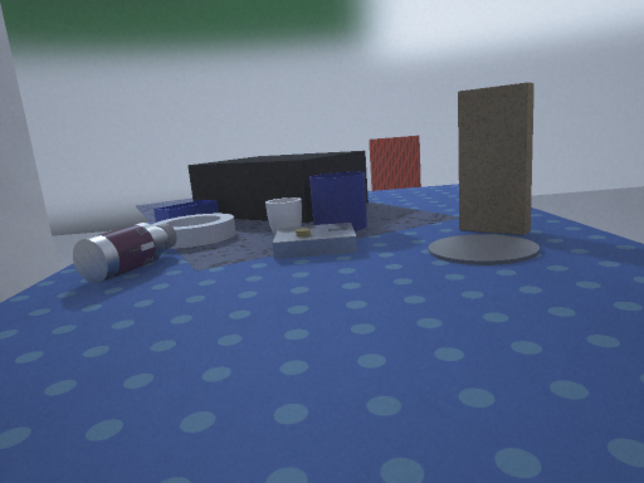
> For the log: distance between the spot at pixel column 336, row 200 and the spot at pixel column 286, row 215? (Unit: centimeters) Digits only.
6.7
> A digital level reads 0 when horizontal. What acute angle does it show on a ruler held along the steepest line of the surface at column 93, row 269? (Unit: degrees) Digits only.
90
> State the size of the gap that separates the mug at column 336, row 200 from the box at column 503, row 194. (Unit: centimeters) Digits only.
12.1
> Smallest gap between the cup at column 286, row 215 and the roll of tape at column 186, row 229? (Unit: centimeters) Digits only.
5.8
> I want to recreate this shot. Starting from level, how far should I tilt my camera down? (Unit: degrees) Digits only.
13
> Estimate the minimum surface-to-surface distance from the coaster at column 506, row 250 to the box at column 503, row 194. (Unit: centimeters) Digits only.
2.3
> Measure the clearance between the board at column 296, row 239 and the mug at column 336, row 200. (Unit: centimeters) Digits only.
2.6
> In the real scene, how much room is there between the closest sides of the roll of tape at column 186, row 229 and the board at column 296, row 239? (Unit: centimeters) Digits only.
8.6
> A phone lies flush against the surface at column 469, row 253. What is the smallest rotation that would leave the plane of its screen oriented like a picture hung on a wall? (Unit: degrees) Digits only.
90
